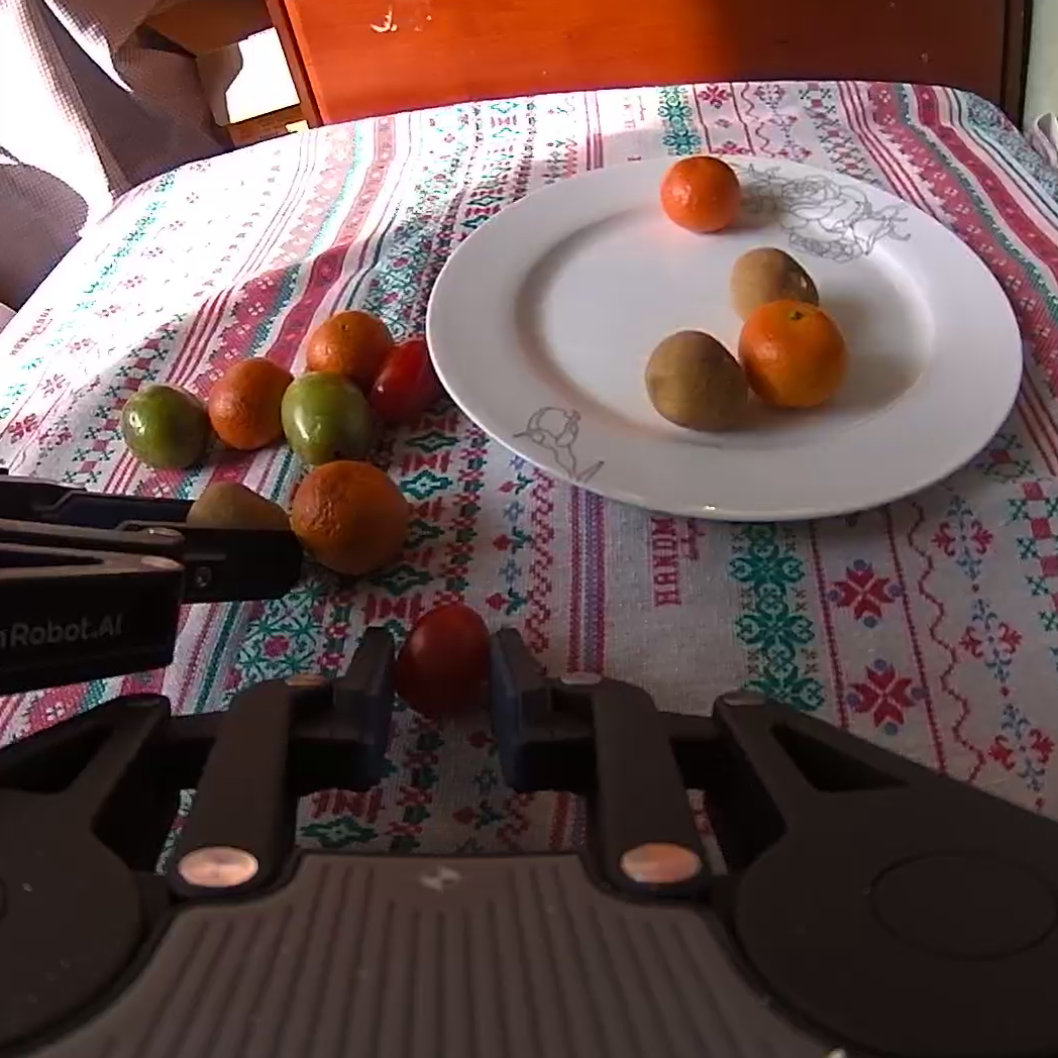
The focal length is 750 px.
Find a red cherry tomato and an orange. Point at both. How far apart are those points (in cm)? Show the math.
Red cherry tomato: at (442, 656), depth ≈ 13.7 cm
Orange: at (346, 517), depth ≈ 19.1 cm
Offset across the image ≈ 3.3 cm
Depth offset = 19.1 − 13.7 = 5.4 cm
Distance = √(offset across the image² + depth offset²) = √(3.3² + 5.4²) = 6.3 cm
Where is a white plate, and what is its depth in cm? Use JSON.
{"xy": [549, 317], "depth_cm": 25.8}
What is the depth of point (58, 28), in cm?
47.9
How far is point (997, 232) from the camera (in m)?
0.24
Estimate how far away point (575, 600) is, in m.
0.18
